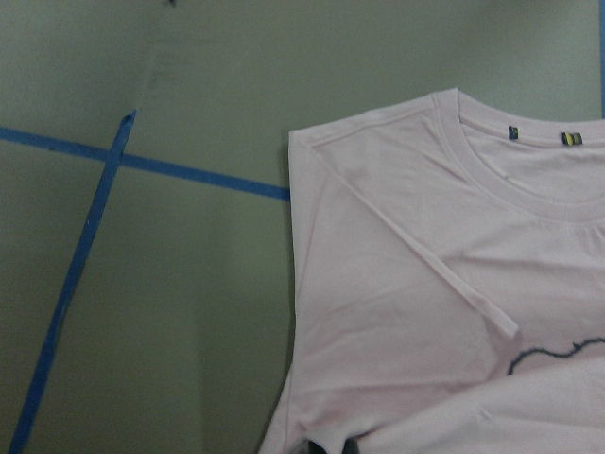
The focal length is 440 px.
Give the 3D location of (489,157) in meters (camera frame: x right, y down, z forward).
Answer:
(0.156, -0.060, 0.368)

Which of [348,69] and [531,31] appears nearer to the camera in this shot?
[348,69]

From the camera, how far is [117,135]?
352mm

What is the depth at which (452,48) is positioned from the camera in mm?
400

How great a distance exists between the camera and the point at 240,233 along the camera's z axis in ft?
1.096

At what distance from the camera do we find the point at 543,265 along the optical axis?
1.117 feet

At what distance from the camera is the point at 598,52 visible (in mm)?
410

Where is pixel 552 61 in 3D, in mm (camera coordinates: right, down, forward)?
(229, -154, 403)

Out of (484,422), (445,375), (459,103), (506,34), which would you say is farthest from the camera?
(506,34)

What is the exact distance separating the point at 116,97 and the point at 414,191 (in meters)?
0.255

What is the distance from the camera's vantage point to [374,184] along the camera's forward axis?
0.351m

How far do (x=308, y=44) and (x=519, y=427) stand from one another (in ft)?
1.123

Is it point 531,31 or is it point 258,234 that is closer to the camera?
point 258,234

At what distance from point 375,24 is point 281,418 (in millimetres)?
342

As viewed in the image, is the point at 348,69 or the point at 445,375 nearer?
the point at 445,375

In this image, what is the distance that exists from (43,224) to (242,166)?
0.153 m

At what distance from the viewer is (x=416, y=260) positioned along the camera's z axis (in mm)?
333

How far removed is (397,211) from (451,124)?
9.7cm

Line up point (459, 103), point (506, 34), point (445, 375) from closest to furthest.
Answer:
point (445, 375), point (459, 103), point (506, 34)

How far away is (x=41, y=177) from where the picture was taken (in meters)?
0.337

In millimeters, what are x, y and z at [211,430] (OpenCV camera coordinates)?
(-61, 133, 291)

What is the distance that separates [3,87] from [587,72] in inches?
20.06

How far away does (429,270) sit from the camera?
13.03 inches
